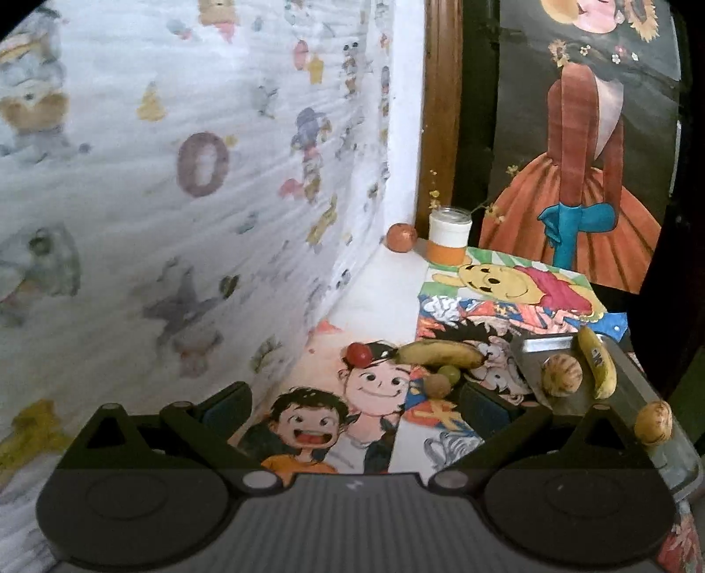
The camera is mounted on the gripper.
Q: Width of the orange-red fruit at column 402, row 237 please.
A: ~6.5cm
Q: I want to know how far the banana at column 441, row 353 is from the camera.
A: ~36.8cm
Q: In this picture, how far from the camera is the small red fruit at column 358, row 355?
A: ~36.7cm
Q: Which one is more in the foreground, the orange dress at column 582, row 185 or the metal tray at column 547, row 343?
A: The metal tray
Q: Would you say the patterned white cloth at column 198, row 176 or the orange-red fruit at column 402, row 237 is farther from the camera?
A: The orange-red fruit
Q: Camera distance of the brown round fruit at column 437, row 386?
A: ~32.6cm
